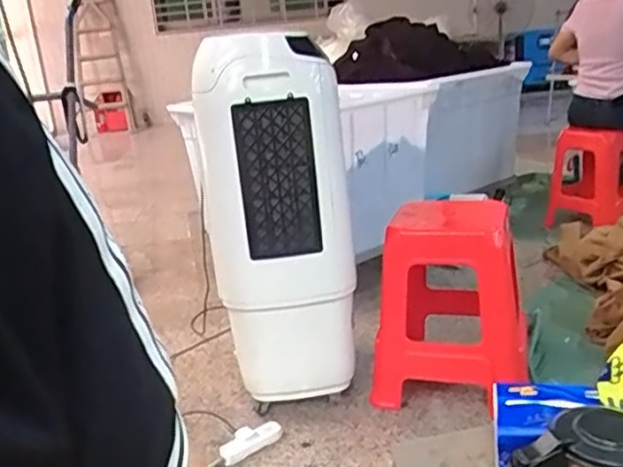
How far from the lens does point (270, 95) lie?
147.5 centimetres

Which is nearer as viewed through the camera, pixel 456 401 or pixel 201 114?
pixel 201 114

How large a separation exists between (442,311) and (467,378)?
364 mm

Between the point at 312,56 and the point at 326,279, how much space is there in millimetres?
528

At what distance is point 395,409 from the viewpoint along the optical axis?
166.8 cm

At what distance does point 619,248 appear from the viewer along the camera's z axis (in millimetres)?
1837

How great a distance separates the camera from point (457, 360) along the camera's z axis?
1.549 meters

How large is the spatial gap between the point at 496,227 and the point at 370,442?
1.993ft

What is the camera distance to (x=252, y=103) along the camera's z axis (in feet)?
4.822

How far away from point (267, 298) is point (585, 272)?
114.2cm

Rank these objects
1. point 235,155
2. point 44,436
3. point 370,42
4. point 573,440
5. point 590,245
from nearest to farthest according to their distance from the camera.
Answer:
point 44,436, point 573,440, point 235,155, point 590,245, point 370,42

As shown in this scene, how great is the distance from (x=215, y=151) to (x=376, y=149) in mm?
808

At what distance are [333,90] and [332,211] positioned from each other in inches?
11.33

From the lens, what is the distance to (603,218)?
8.780ft

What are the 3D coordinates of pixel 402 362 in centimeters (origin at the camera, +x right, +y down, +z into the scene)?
(23.3, 33.1, 164.0)

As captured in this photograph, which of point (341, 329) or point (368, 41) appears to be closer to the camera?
point (341, 329)

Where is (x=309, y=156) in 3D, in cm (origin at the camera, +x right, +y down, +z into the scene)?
(-0.5, -17.8, 148.2)

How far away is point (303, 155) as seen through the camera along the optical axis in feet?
4.852

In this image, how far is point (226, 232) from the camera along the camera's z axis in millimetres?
1486

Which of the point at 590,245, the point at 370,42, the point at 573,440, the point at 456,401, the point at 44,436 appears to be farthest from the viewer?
the point at 370,42

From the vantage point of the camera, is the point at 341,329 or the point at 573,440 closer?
the point at 573,440

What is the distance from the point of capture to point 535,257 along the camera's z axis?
8.146 ft

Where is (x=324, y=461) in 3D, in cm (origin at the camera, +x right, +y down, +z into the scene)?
(3.0, 54.1, 151.6)
